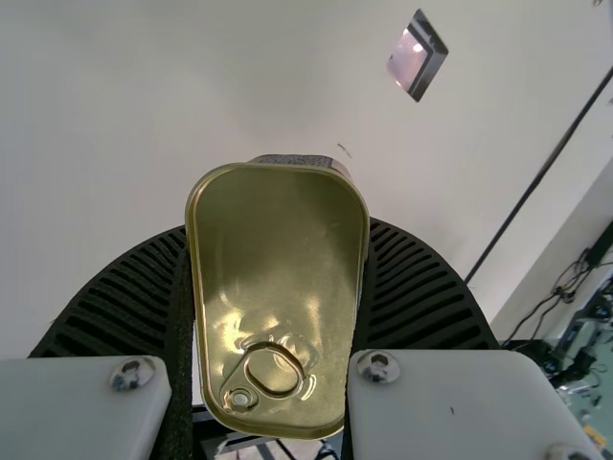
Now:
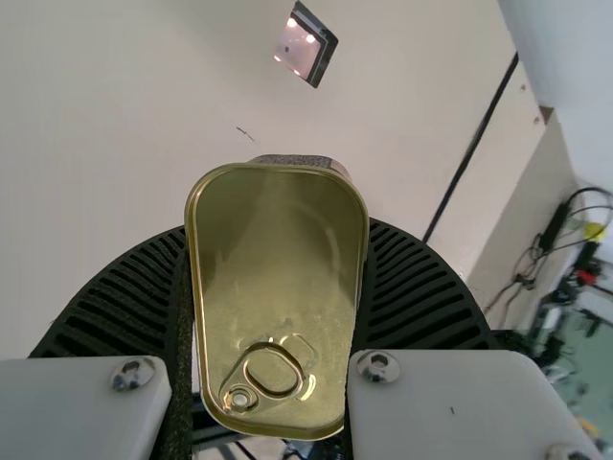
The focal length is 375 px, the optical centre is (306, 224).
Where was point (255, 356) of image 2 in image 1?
moved
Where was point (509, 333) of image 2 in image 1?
[537, 342]
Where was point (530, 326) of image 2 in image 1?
[560, 338]
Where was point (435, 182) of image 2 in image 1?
[505, 197]
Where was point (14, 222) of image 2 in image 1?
[116, 234]
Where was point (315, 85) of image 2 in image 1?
[417, 98]
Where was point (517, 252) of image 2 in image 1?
[563, 266]
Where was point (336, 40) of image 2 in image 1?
[446, 52]
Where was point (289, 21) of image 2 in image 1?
[404, 31]
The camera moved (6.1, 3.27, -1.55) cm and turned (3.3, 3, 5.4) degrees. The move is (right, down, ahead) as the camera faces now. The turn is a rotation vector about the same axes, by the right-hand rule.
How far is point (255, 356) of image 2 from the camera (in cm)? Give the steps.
Match in image 1: it moved, so can't triangulate
Depth ≈ 12.3 cm
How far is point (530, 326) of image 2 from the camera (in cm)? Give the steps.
Match in image 1: (560, 338)
Lens distortion: small
Corrected for the turn = (560, 338) rotated by (-3.3, -3, -5.4) degrees = (547, 334)
Shift in x = 547 - 530 = 17 px
Pixels from centre = 547 - 306 = 241 px
Depth = (focal length · move right - pixels from centre · move ahead) / shift = (375 · 6.1 - 241 · (-1.55)) / 17 = (2287.5 - (-373.55)) / 17 = 2661.05 / 17 = 156.5 cm
